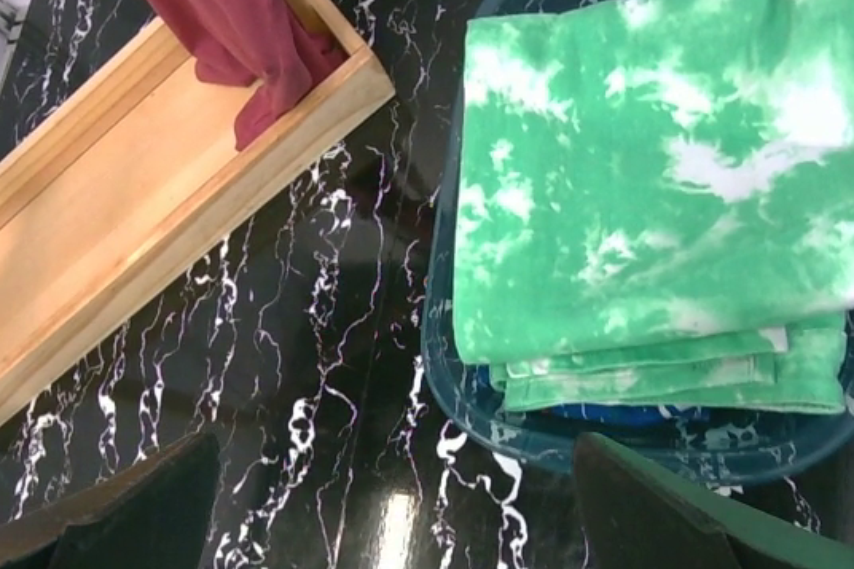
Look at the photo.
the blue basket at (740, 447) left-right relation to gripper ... right
